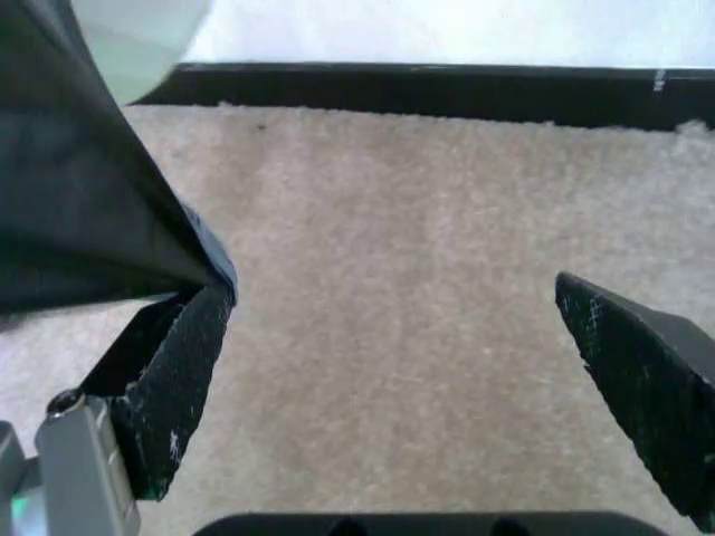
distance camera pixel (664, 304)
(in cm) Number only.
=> 30.6
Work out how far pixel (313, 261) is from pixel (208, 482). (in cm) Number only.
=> 18.9
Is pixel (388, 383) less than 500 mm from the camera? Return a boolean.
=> True
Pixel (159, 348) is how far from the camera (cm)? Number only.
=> 8.0
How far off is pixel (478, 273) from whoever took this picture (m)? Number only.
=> 0.351
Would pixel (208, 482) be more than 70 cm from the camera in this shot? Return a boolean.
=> False
